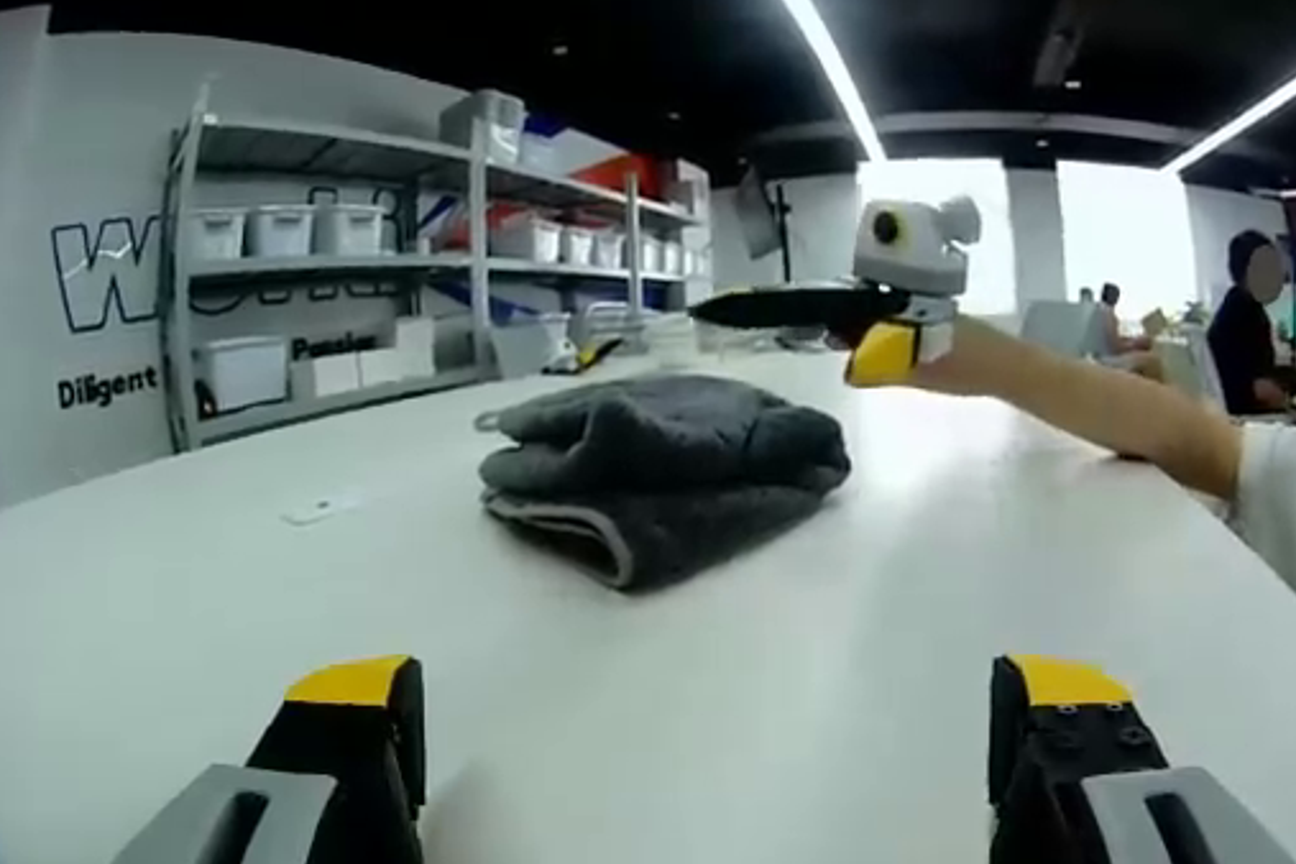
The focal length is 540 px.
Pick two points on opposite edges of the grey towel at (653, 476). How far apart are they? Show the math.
True span ≈ 20.1 cm
Endpoints: (500, 515), (840, 430)
Span in the image = √((840 − 500)² + (515 − 430)²) = 350 px
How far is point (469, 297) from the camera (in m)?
3.062
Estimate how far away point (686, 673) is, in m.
0.167
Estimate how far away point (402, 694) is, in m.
0.089
